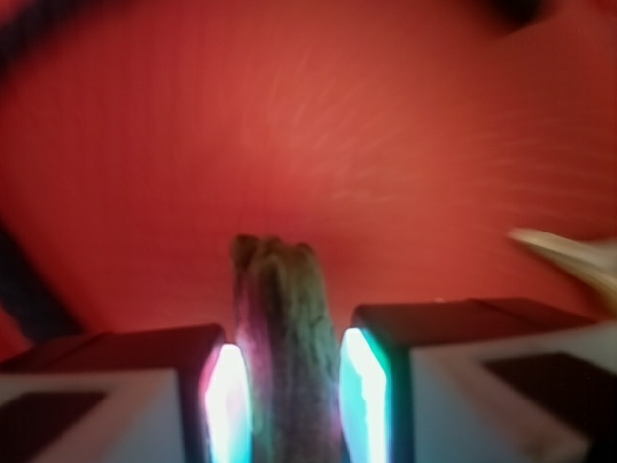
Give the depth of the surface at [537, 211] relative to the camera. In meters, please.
0.097 m
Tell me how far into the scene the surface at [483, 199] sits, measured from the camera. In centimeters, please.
9.5 cm
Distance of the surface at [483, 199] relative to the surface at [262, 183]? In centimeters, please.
6.5 cm
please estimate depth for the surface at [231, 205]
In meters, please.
0.093 m
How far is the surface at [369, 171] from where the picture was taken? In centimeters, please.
9.2 cm
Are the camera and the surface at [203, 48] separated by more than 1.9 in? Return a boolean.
True
